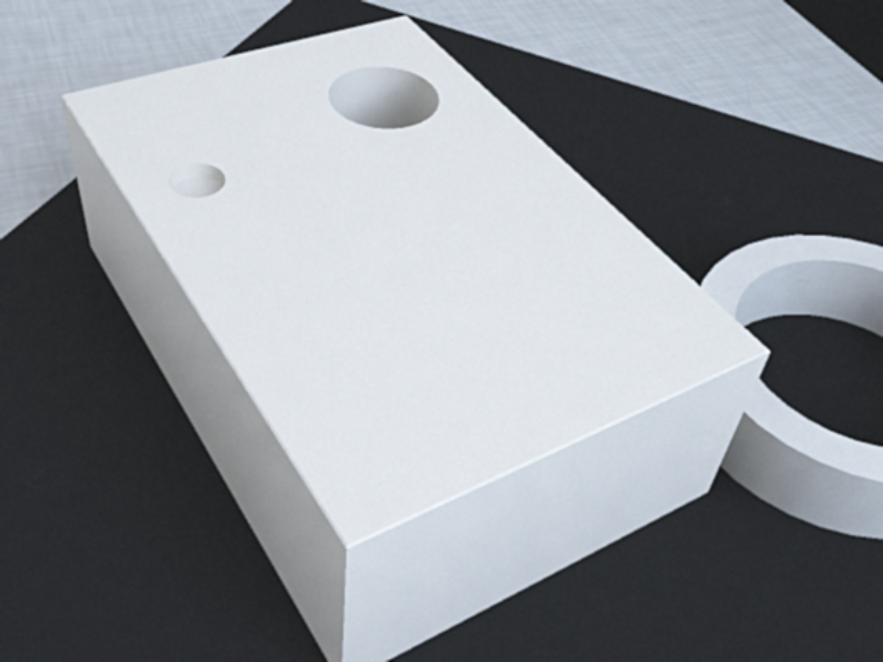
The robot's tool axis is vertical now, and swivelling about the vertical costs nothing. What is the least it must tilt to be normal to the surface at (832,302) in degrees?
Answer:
90
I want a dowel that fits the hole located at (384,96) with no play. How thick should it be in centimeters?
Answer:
3.3
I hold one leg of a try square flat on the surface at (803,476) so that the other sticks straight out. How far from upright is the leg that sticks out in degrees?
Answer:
90
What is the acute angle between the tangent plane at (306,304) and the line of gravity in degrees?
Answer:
90
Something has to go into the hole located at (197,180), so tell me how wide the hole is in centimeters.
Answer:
1.5
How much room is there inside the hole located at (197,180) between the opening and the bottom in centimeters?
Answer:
0.5
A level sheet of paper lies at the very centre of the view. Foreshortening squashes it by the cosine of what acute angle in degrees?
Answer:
45
